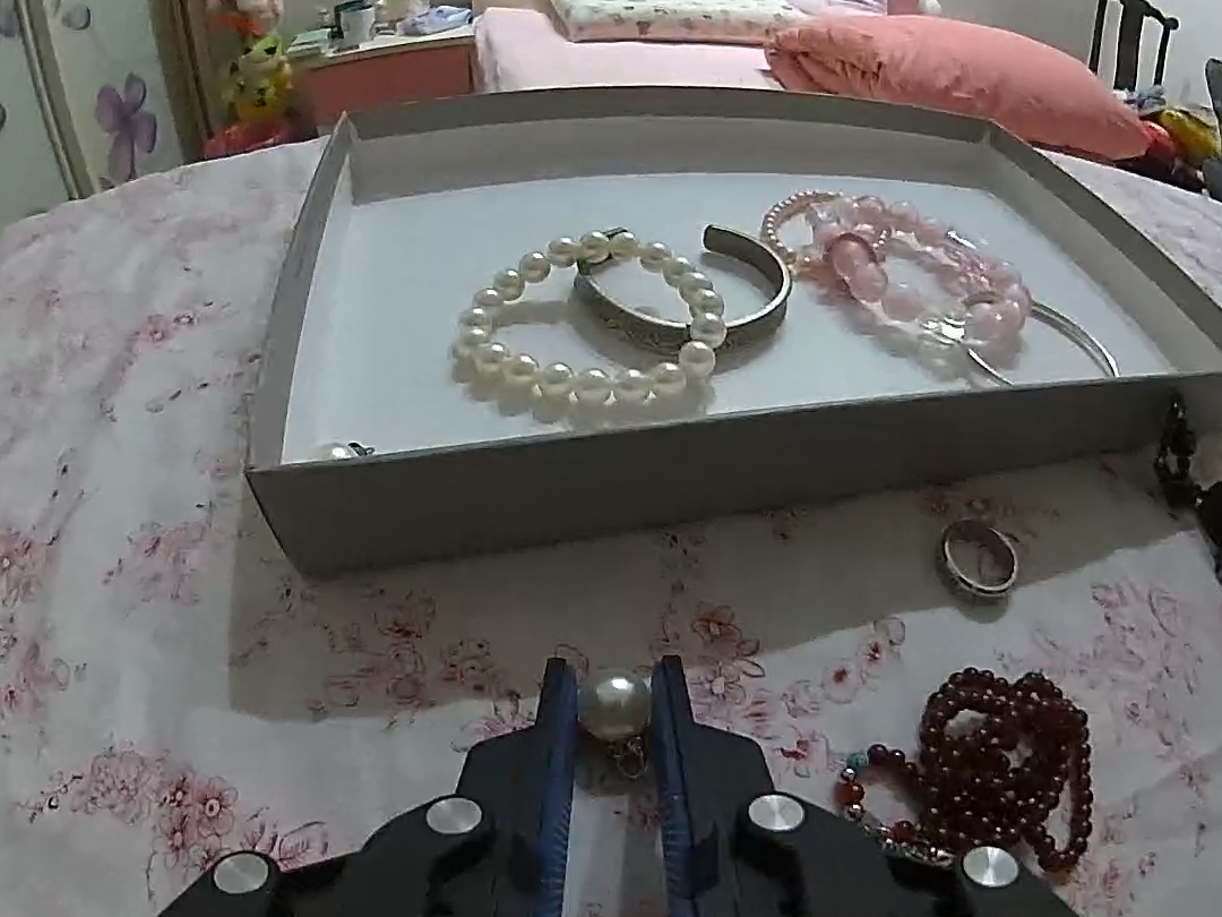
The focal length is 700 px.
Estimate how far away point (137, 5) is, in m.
1.105
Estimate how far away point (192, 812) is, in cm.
10.5
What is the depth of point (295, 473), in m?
0.115
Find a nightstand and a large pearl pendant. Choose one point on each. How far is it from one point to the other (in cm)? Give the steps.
Nightstand: at (392, 69), depth ≈ 148.5 cm
Large pearl pendant: at (618, 697), depth ≈ 12.0 cm
Offset across the image ≈ 129.3 cm
Depth offset = 148.5 - 12.0 = 136.5 cm
Straight-line distance = sqrt(offset across the image^2 + depth offset^2) = sqrt(129.3^2 + 136.5^2) = 188.0 cm
